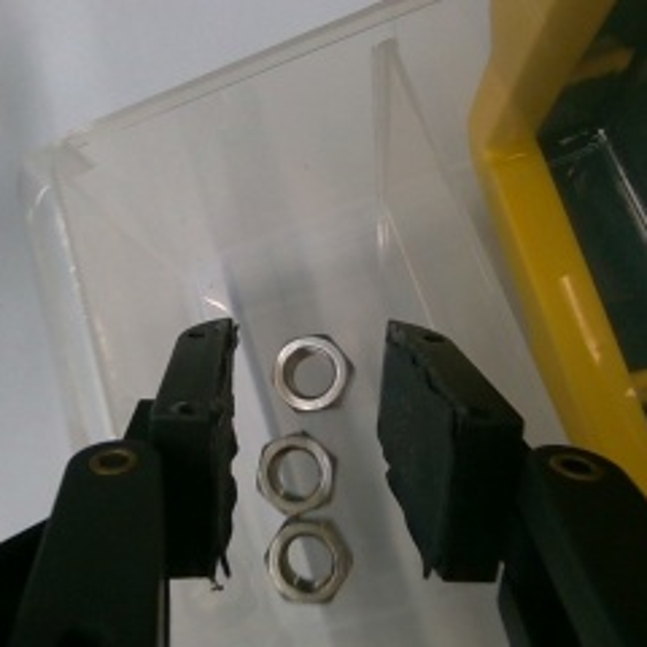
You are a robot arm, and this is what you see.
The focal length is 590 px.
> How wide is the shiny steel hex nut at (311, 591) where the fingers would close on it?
The width of the shiny steel hex nut at (311, 591) is 0.022 meters.
